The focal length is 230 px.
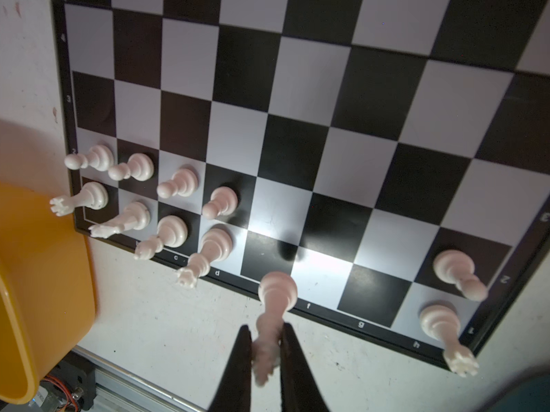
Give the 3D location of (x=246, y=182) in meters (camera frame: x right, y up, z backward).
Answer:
(-0.017, 0.013, -0.131)

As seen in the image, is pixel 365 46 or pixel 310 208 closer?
pixel 365 46

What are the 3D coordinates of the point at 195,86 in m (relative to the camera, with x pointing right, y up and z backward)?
(-0.043, 0.060, -0.122)

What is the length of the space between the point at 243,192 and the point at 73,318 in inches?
7.49

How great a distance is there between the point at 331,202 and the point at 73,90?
0.17 metres

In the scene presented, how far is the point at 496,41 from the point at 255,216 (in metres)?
0.12

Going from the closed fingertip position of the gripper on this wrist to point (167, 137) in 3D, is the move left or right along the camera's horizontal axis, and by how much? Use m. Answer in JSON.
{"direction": "left", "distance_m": 0.057}

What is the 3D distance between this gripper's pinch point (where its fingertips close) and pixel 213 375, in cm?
16.0

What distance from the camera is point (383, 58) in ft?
0.34

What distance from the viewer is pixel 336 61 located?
106mm

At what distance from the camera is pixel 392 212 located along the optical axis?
12.0 cm

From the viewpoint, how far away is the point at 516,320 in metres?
0.14

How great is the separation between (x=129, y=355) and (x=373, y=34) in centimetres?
31.7

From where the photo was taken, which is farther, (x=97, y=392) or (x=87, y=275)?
(x=97, y=392)

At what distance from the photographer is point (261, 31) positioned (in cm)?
10.8

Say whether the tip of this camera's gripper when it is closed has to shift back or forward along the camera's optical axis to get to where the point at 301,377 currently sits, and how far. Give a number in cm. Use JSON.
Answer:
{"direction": "back", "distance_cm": 2.8}

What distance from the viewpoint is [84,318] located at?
0.20 meters

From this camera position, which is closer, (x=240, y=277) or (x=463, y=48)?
(x=463, y=48)

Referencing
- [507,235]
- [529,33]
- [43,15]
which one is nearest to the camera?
[529,33]

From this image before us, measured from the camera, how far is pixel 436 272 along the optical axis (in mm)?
119

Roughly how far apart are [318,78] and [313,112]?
0.54 inches

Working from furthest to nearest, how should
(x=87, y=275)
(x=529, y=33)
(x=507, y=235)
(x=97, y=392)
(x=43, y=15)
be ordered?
(x=97, y=392), (x=87, y=275), (x=43, y=15), (x=507, y=235), (x=529, y=33)

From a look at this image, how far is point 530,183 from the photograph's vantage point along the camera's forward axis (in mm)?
105

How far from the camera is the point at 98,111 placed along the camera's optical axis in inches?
5.48

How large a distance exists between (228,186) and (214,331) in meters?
0.13

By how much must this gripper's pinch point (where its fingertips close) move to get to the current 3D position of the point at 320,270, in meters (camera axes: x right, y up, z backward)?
(0.032, 0.015, -0.043)

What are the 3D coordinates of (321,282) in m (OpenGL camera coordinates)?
(0.027, -0.043, -0.139)
